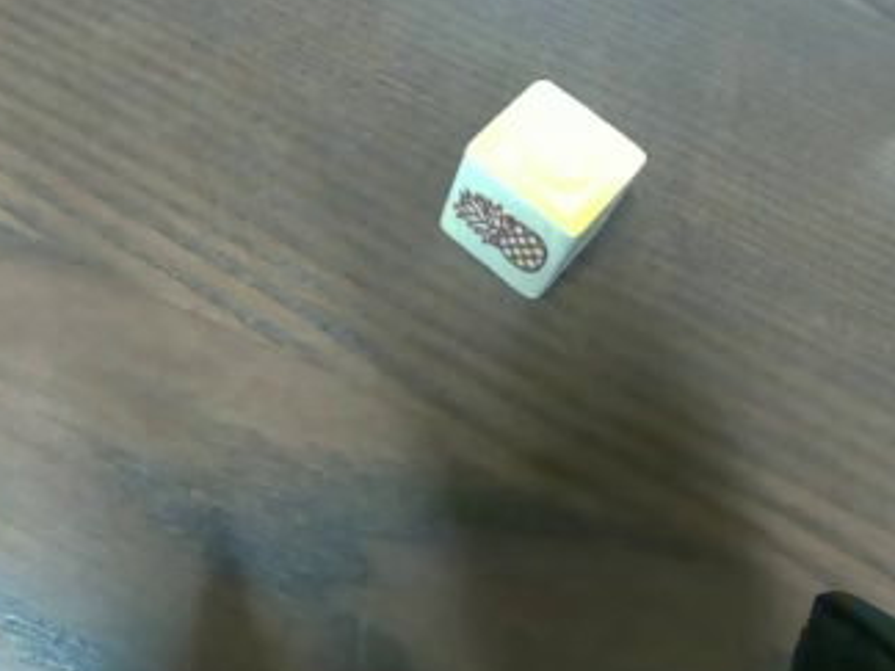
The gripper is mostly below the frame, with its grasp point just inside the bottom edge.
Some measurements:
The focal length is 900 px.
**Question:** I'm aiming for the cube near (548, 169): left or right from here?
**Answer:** right

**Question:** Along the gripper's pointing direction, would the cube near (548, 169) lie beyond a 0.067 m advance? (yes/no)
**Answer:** yes

